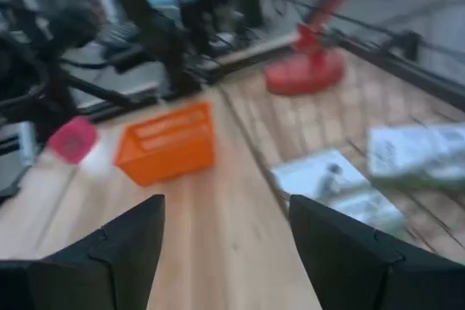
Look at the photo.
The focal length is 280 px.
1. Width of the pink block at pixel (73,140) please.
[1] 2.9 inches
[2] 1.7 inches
[2]
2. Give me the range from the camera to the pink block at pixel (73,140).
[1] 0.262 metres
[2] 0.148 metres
[1]
